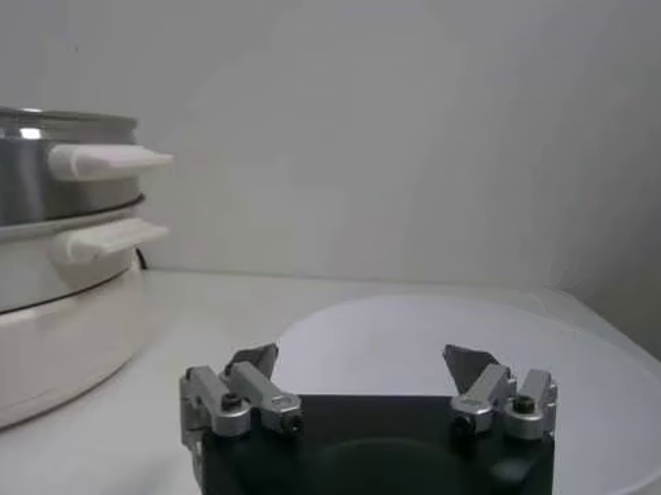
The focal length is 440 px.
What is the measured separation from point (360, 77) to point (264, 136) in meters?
0.157

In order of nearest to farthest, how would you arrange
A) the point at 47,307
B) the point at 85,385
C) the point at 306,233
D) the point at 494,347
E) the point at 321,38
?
the point at 47,307
the point at 85,385
the point at 494,347
the point at 321,38
the point at 306,233

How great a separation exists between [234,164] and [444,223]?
1.051 feet

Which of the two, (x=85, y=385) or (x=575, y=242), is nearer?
(x=85, y=385)

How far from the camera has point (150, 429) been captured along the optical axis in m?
0.322

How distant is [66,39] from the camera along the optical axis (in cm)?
63.8

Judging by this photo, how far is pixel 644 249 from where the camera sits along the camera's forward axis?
24.91 inches

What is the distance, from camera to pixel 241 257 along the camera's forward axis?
685mm

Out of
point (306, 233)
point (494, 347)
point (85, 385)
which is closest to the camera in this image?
point (85, 385)

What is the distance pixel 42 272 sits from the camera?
1.017ft

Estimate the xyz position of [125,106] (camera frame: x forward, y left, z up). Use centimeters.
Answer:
(64.9, 29.9, 20.5)

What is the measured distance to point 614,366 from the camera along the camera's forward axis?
0.377m

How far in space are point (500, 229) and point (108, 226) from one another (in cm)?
51.7

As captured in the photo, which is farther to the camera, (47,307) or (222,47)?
(222,47)

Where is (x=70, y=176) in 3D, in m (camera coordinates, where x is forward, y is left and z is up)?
(0.306, 0.179, 0.049)

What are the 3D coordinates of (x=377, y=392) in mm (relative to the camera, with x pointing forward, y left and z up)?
(370, -40, -122)

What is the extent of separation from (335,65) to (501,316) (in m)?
0.392

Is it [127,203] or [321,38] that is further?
[321,38]

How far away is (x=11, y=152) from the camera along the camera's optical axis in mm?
284

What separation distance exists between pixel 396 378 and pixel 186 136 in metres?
0.464

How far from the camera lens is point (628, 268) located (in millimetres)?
642

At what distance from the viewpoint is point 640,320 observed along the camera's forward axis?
0.660 meters
